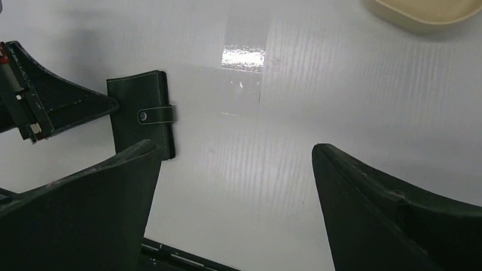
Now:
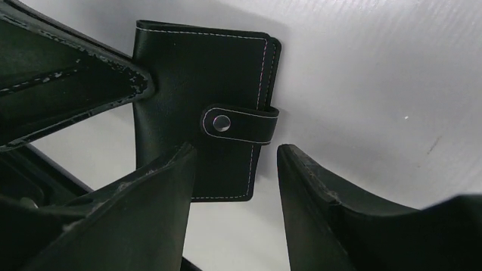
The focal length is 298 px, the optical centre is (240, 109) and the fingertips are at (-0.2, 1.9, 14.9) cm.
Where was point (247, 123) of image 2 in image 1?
[154, 113]
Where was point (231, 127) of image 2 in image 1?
[147, 117]
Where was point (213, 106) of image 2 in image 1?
[140, 109]
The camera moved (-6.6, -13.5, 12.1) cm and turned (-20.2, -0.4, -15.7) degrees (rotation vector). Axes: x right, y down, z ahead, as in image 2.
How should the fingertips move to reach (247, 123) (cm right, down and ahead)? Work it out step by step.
In image 1: (154, 113)
Lens distortion: small
Corrected for the turn = (154, 113) rotated by (20.2, 0.4, 15.7) degrees = (167, -20)
Disparity in y = -20 - 123 = -143 px
Pixels from centre = -20 - 109 = -129 px
Depth = (focal length * move down - pixels from centre * move ahead) / disparity = (298 * (-13.5) - (-129) * 12.1) / (-143) = (-4023 - (-1560.9)) / (-143) = -2462.1 / (-143) = 17.2 cm
Right of the camera = (x - centre x) * depth / focal length = (247 - 240) * 17.2 / 298 = 0.4 cm
Down from the camera = (y - centre y) * depth / focal length = (123 - 109) * 17.2 / 298 = 0.8 cm
From the fingertips = (right, down, depth) - fingertips = (0.4, 0.8, 17.2) - (-0.2, 1.9, 14.9) = (0.6, -1.1, 2.3) cm
Would the fingertips close on that exact spot? no
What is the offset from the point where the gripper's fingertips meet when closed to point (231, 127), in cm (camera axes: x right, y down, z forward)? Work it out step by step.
In image 1: (147, 117)
Lens distortion: small
Corrected for the turn = (147, 117) rotated by (20.2, 0.4, 15.7) degrees = (159, -18)
Disparity in y = -18 - 127 = -145 px
Pixels from centre = -18 - 109 = -127 px
Depth = (focal length * move down - pixels from centre * move ahead) / disparity = (298 * (-13.5) - (-127) * 12.1) / (-145) = (-4023 - (-1536.7)) / (-145) = -2486.3 / (-145) = 17.1 cm
Right of the camera = (x - centre x) * depth / focal length = (231 - 240) * 17.1 / 298 = -0.5 cm
Down from the camera = (y - centre y) * depth / focal length = (127 - 109) * 17.1 / 298 = 1.0 cm
From the fingertips = (right, down, depth) - fingertips = (-0.5, 1.0, 17.1) - (-0.2, 1.9, 14.9) = (-0.3, -0.9, 2.2) cm
Would the fingertips close on that exact spot? no
